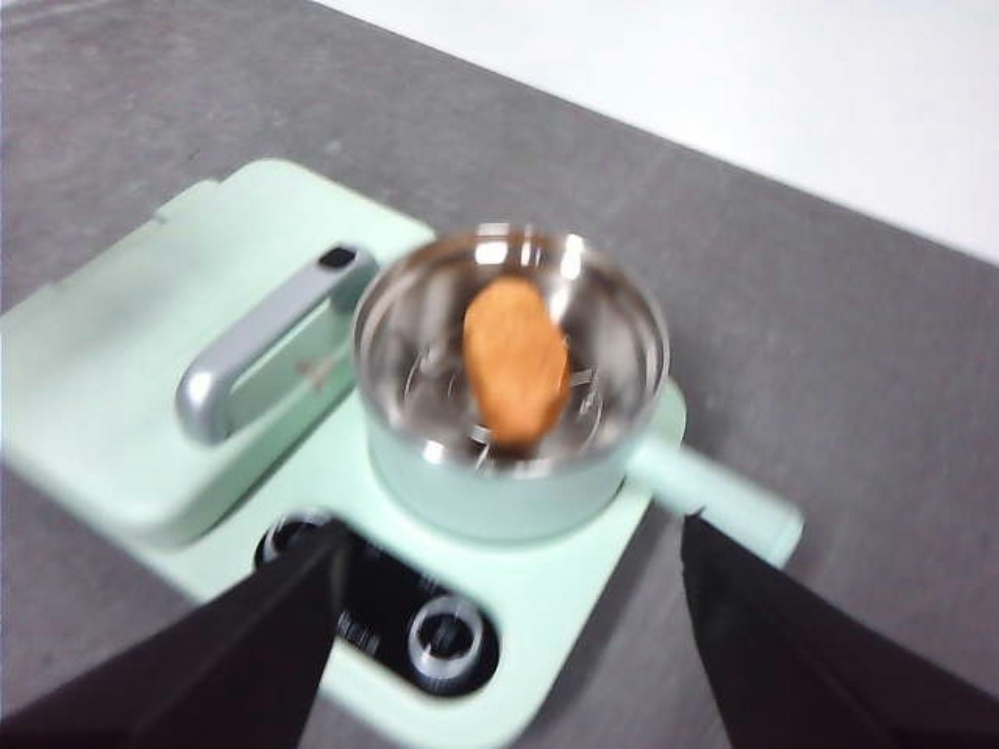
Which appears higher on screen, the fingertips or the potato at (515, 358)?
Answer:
The potato at (515, 358).
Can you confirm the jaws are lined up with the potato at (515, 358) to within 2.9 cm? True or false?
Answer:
False.
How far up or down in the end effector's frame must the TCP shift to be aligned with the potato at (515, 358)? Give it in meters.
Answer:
0.044 down
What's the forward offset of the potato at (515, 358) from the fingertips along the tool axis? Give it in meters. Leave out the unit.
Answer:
0.213
